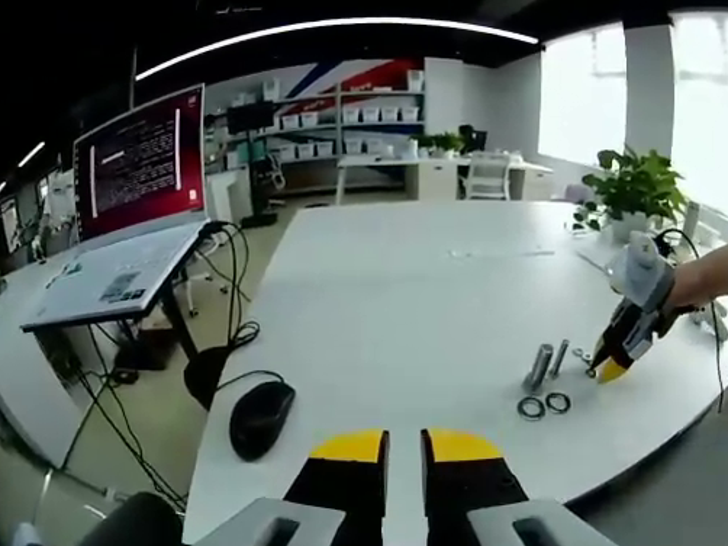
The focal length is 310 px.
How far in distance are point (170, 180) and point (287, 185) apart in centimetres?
489.8

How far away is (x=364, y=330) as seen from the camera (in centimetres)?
48.1

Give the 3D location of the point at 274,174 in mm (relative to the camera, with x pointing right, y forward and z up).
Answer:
(-1383, 4413, 1497)

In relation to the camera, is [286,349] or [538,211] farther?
[538,211]

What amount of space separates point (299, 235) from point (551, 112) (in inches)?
155.78

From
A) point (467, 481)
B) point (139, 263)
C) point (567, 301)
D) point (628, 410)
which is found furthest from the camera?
point (567, 301)

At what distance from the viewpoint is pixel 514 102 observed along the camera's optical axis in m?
4.01

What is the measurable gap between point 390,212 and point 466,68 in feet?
16.61

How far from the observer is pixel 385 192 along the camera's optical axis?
4748 millimetres

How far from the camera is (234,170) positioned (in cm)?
366.2

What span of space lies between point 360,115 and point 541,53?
9.987ft

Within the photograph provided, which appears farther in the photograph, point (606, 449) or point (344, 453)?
point (606, 449)

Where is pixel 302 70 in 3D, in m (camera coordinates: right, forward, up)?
(-1.179, 4.491, 3.551)

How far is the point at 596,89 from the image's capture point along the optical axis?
7.081 ft

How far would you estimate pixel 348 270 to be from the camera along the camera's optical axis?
0.69 metres

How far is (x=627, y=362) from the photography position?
266 mm

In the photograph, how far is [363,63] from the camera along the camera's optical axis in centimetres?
446.7

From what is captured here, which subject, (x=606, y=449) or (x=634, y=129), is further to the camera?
(x=634, y=129)

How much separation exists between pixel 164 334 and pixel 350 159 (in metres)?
2.61

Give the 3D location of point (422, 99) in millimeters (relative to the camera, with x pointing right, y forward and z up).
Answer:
(916, 4603, 2986)

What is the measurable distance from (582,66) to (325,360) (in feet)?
13.32

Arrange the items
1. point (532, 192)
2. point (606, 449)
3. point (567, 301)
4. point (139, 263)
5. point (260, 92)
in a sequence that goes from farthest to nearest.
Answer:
1. point (260, 92)
2. point (532, 192)
3. point (567, 301)
4. point (139, 263)
5. point (606, 449)

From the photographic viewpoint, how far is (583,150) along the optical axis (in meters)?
2.62
